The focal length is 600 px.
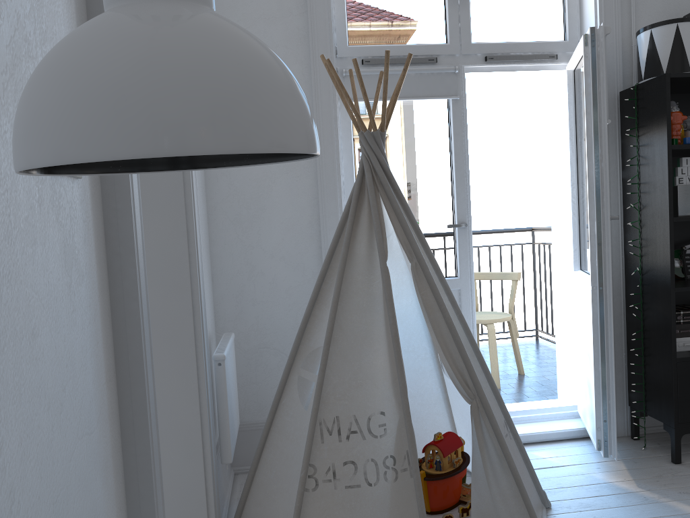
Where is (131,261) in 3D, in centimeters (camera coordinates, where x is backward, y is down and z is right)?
(-107, 0, -38)

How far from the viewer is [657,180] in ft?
8.53

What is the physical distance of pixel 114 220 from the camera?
1.06 m

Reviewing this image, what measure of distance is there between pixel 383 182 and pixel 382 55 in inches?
42.9

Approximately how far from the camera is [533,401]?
11.2 ft

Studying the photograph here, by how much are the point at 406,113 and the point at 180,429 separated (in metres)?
1.81

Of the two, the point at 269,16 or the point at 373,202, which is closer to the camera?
the point at 373,202

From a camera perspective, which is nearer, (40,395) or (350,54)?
(40,395)

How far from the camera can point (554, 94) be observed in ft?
10.8

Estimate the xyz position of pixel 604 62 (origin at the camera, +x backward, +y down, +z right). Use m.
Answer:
(-2.41, -0.81, 1.05)

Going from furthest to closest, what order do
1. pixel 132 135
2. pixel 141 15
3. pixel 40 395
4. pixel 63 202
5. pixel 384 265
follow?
1. pixel 384 265
2. pixel 63 202
3. pixel 40 395
4. pixel 141 15
5. pixel 132 135

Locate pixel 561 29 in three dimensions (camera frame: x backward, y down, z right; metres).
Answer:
(-2.99, -1.17, 1.08)

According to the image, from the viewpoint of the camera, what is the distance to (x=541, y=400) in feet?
11.6

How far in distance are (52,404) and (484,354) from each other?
4.34 meters

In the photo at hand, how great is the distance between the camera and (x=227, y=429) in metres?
2.12

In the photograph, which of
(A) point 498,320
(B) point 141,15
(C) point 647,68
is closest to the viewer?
(B) point 141,15

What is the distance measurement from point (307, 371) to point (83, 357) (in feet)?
4.10

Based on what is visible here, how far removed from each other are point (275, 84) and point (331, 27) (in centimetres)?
252

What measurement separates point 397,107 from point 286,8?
2.25 ft

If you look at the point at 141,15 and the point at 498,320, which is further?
the point at 498,320

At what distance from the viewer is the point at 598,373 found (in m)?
2.53

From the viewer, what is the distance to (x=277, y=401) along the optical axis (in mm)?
2128

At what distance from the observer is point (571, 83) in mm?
2955
